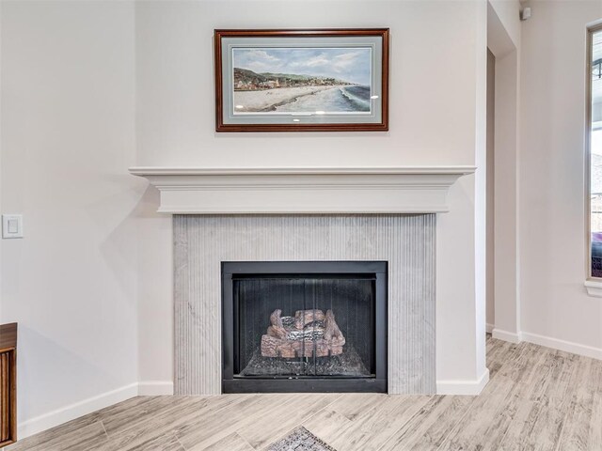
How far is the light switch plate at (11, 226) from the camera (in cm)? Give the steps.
Edges: (12, 214), (12, 238)
Actual span ≈ 12.2 cm
Apparent span = 238 - 214 = 24 px
Focal length ≈ 310 px
Distance from the camera = focal length · actual span / apparent span = 310 · 12.2 / 24 = 157.6 cm
